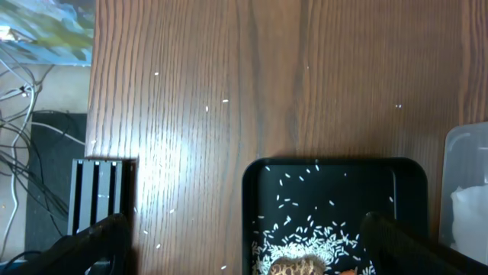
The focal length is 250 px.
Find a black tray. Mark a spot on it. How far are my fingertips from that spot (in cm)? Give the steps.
Where the fingertips would meet: pixel (243, 225), depth ≈ 9.5 cm
Black tray: pixel (378, 186), depth ≈ 28.5 cm
Ahead = object depth - fingertip depth = 28.5 - 9.5 = 19.0 cm
Right of the fingertips ≈ 15.5 cm
Down from the fingertips ≈ 2.2 cm
Total distance = √(ahead² + right² + down²) = √(19.0² + 15.5² + 2.2²) = 24.6 cm
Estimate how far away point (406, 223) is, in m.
0.271
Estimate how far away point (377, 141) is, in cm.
29.0
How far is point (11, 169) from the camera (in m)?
1.137
